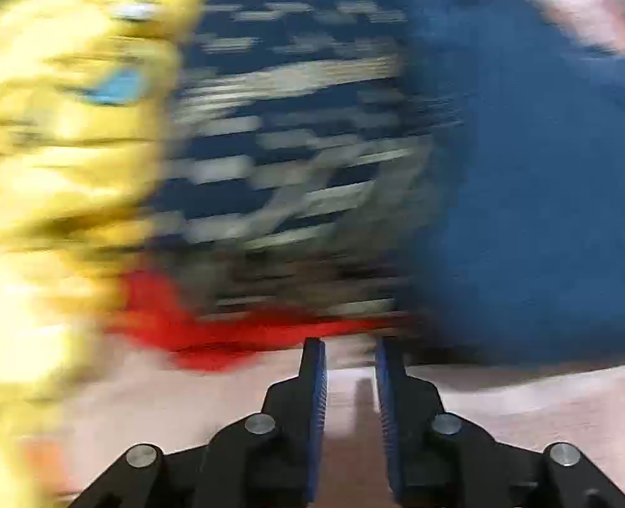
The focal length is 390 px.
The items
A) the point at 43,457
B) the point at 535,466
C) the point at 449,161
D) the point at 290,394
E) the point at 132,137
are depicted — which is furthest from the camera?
the point at 132,137

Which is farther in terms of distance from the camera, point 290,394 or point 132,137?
point 132,137

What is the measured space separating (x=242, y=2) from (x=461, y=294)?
17.0 centimetres

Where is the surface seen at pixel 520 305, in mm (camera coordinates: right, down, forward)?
(74, 19, 124)

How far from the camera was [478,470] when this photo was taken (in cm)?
6.0

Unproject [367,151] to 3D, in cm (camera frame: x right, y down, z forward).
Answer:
(1.9, -3.5, 13.0)

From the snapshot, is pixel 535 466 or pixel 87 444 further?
pixel 87 444

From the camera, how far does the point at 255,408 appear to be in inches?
6.75

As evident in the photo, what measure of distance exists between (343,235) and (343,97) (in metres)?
0.062

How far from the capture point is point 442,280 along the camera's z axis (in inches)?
4.85

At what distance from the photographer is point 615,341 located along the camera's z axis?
0.127 metres

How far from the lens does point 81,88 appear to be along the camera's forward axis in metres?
0.214

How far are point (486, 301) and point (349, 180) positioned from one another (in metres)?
0.062

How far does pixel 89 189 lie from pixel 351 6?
0.613ft

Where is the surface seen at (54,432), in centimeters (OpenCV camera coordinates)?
(-15.2, 10.1, 17.0)

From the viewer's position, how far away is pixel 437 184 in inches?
4.99

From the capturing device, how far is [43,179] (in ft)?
0.641

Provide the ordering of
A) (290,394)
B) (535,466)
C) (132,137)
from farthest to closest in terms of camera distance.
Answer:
(132,137), (290,394), (535,466)

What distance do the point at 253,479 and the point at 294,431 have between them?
0.64 inches

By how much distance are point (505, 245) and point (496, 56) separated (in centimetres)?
8.1

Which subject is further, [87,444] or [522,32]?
[87,444]

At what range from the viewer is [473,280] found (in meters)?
0.124

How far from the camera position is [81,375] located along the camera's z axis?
7.25 inches
